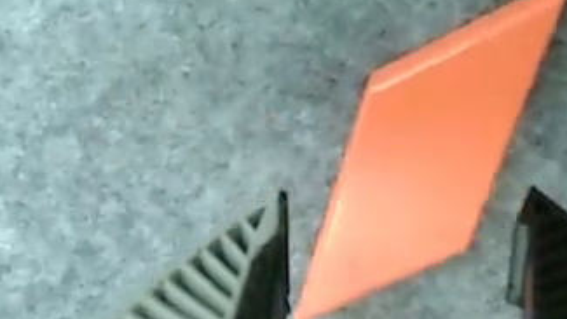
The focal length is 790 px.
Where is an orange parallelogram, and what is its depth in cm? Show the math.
Position in the image: (440, 107)
Endpoints: (357, 124), (493, 177)
Size in the image = sqrt((493 - 357)^2 + (177 - 124)^2) = 146 px
True size ≈ 2.5 cm
Distance = focal length * true size / size in the image = 790 * 2.5 / 146 = 13.5 cm
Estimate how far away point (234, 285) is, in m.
0.10
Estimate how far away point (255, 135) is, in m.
0.14
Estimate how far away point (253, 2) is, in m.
0.13
